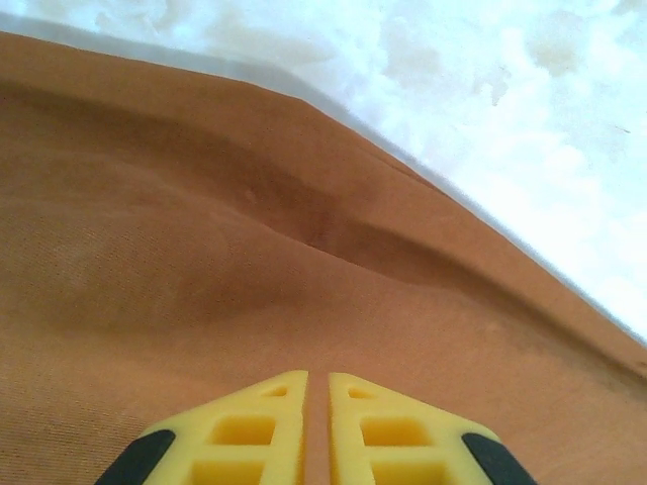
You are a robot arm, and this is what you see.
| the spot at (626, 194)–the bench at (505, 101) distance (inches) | 3 |
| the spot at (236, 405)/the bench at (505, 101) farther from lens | bench at (505, 101) |
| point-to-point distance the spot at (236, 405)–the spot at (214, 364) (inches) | 4 |
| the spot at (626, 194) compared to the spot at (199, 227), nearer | spot at (199, 227) |
